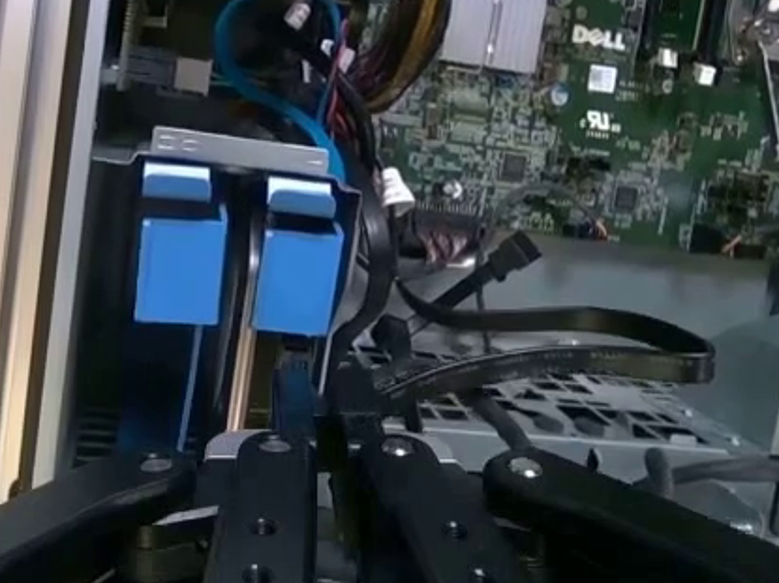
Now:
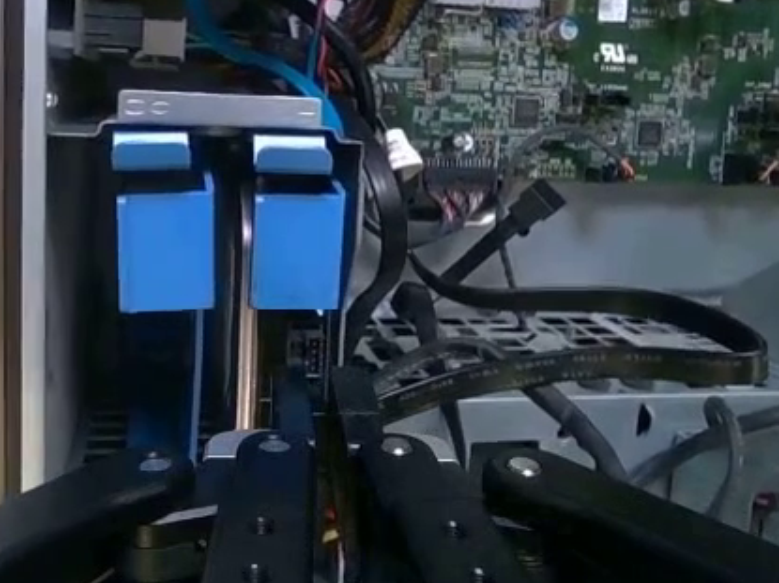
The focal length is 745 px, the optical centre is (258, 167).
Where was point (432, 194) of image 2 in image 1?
[419, 234]
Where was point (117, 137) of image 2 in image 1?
[148, 167]
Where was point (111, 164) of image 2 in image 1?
[141, 190]
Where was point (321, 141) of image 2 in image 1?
[327, 188]
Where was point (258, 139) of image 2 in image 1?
[272, 181]
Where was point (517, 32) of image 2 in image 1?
[511, 93]
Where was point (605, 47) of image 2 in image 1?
[591, 115]
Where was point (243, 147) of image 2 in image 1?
[255, 184]
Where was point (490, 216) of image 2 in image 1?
[471, 260]
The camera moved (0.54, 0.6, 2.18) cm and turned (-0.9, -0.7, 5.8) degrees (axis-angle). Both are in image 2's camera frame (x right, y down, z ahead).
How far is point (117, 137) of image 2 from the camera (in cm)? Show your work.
In image 1: (148, 167)
Lens distortion: small
Corrected for the turn = (148, 167) rotated by (0.9, 0.7, -5.8) degrees = (157, 166)
Parallax in x = 157 - 117 = 40 px
Pixels from centre = 157 - 258 = -101 px
Depth = (focal length * move right - pixels from centre * move ahead) / parallax = (745 * 0.54 - (-101) * 2.18) / 40 = (402.3 - (-220.18)) / 40 = 622.48 / 40 = 15.6 cm
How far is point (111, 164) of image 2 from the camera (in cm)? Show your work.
In image 1: (141, 190)
Lens distortion: small
Corrected for the turn = (141, 190) rotated by (0.9, 0.7, -5.8) degrees = (153, 189)
Parallax in x = 153 - 111 = 42 px
Pixels from centre = 153 - 258 = -105 px
Depth = (focal length * move right - pixels from centre * move ahead) / parallax = (745 * 0.54 - (-105) * 2.18) / 42 = (402.3 - (-228.9)) / 42 = 631.2 / 42 = 15.0 cm
